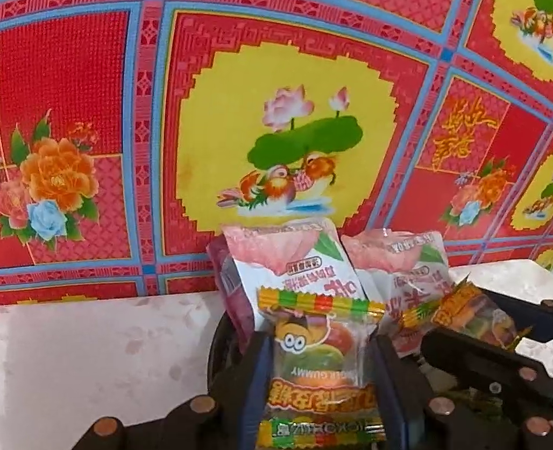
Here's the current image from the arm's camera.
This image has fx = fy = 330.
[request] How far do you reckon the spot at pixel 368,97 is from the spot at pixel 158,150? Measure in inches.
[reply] 4.1 in
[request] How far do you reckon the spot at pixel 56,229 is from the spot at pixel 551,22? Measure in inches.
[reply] 13.1 in
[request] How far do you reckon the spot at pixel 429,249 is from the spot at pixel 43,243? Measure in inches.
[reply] 8.7 in
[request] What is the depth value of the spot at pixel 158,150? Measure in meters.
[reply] 0.143 m
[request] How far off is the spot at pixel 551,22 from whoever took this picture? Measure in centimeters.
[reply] 13.4 cm
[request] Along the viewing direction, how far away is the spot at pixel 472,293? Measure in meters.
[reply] 0.131 m
